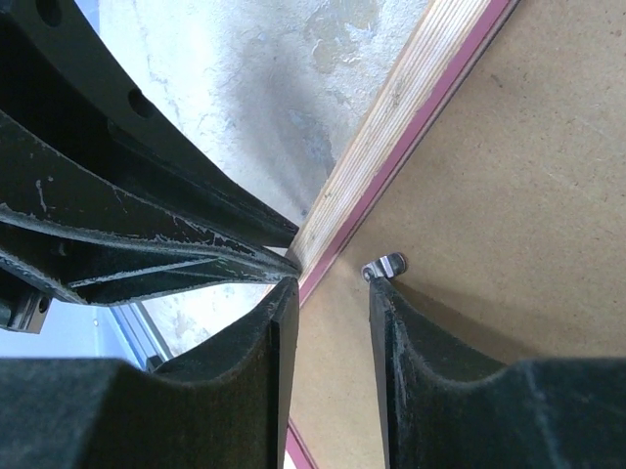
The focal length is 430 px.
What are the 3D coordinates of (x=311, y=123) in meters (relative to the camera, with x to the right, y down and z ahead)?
(0.000, -0.046, 0.179)

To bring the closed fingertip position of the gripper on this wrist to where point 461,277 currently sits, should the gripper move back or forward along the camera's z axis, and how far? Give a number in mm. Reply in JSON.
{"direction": "back", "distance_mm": 22}

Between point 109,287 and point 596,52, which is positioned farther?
point 109,287

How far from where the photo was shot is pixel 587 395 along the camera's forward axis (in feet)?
0.102

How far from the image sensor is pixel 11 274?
142mm

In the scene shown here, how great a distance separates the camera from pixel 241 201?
0.500ft

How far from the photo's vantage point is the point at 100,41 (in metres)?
0.117

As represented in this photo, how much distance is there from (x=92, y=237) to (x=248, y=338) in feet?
0.174

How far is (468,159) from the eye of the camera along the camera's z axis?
0.384 feet

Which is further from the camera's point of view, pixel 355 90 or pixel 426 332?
pixel 355 90

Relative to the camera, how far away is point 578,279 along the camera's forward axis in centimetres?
10.2

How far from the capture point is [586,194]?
96 mm

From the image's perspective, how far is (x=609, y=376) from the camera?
0.032m

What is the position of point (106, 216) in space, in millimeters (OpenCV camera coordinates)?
(-54, -5, 115)

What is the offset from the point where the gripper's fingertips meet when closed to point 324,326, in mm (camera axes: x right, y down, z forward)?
(-2, 23, 38)

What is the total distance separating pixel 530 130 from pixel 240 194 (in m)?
0.095

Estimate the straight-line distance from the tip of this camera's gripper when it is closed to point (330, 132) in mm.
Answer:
63

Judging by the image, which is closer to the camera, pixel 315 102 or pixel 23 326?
pixel 23 326

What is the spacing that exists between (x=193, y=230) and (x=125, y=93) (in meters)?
0.044

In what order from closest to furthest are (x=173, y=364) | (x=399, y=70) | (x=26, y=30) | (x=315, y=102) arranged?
(x=173, y=364) < (x=26, y=30) < (x=399, y=70) < (x=315, y=102)

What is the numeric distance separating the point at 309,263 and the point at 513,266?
0.079 metres

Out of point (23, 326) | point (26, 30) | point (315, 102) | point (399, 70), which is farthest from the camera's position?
point (315, 102)

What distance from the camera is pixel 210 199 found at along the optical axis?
0.147m

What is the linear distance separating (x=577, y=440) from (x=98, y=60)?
0.131m

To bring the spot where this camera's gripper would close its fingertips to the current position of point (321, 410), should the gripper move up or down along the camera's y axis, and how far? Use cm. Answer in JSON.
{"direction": "down", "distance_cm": 6.7}

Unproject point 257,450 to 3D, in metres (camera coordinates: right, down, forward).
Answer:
(-0.009, 0.037, 0.073)

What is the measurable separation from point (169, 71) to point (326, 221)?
181mm
